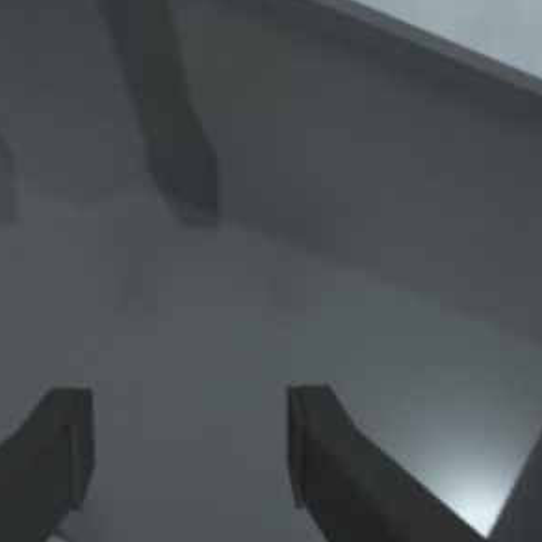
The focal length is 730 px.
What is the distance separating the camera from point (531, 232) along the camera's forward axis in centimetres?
20.4

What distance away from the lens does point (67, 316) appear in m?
0.204

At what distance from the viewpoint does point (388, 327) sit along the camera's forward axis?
0.687ft

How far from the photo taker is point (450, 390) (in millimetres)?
215

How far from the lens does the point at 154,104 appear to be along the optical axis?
0.624 feet

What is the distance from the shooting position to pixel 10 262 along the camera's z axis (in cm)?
19.9

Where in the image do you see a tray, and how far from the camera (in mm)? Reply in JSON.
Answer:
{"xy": [169, 257], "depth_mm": 201}

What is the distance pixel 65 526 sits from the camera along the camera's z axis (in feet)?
0.722

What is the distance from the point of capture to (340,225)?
201 mm
